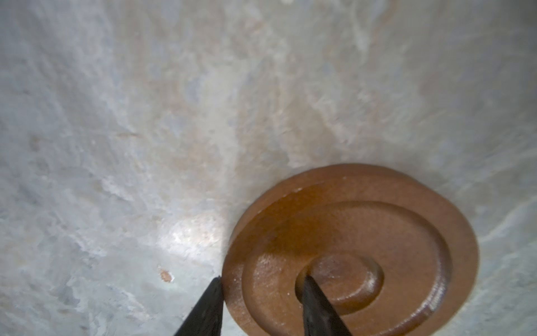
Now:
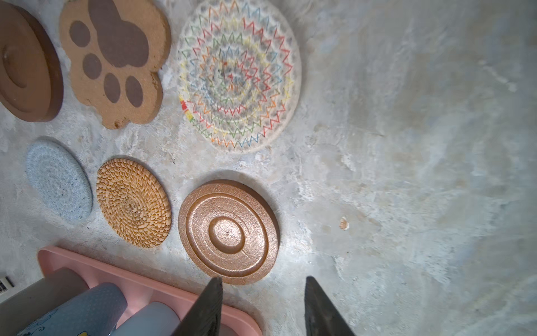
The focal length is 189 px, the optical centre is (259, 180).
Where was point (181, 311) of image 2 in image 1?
out of view
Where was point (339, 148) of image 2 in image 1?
[88, 170]
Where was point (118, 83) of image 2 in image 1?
out of view
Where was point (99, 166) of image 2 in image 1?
out of view
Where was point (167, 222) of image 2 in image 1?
out of view
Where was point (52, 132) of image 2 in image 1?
out of view
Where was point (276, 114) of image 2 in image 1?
out of view
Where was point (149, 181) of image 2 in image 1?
out of view
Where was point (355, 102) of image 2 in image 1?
[59, 84]
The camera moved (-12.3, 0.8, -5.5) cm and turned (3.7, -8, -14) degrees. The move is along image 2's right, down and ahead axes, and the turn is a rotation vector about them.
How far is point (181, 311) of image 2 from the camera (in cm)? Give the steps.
Same point in image 1: out of view, so can't triangulate
Depth by eye ~ 26.0 cm
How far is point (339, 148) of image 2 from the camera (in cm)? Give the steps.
Same point in image 1: (88, 170)
Lens distortion: small
Without the rotation = (88, 170) rotated by (-3.7, 8, 14) degrees = (137, 149)
Parallax in x = 137 - 339 = -202 px
Pixels from centre = 137 - 259 = -122 px
Depth = (focal length * move right - pixels from centre * move ahead) / parallax = (189 * (-12.3) - (-122) * (-5.5)) / (-202) = (-2324.7 - 671) / (-202) = -2995.7 / (-202) = 14.8 cm
